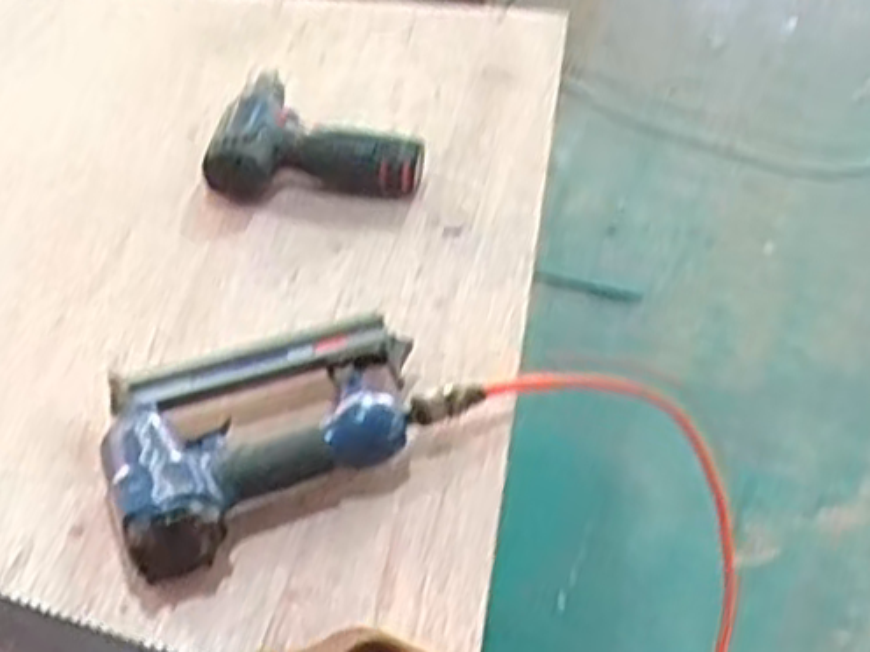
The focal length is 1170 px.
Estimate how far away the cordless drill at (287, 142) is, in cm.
106.3
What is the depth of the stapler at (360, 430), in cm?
79.1
